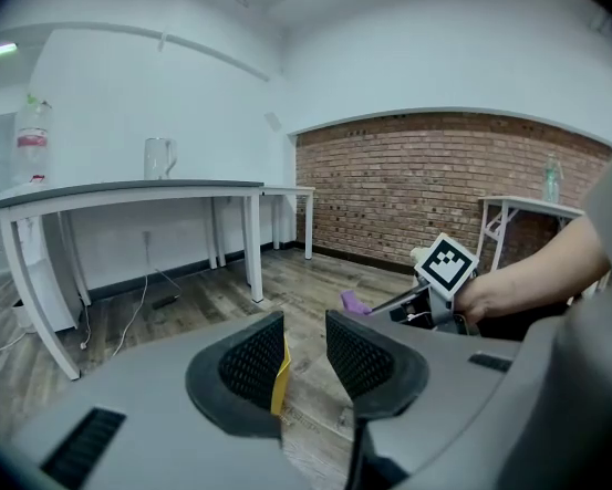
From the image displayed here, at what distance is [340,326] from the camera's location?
0.324ft

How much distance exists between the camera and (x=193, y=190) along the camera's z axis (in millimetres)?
605

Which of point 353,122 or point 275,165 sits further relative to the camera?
point 275,165

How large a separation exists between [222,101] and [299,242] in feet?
5.899

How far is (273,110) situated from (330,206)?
4.390 ft

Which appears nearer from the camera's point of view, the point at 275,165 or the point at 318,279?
the point at 318,279

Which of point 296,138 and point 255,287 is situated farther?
point 296,138

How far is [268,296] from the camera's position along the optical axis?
1127 mm

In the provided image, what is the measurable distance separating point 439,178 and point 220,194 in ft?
5.319

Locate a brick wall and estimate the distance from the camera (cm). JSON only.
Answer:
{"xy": [447, 191], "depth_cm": 111.3}

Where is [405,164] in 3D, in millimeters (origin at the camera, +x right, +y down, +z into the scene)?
(892, -707, 1258)

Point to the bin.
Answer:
(279, 379)

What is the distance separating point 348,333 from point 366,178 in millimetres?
1673

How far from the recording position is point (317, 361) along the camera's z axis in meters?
0.660

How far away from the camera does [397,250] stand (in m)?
1.478

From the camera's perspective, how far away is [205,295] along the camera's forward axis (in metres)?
1.058

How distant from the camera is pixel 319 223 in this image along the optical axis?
1936 millimetres

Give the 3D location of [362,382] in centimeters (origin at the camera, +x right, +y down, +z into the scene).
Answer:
(3.0, 7.4, 7.4)

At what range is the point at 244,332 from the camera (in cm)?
8.1
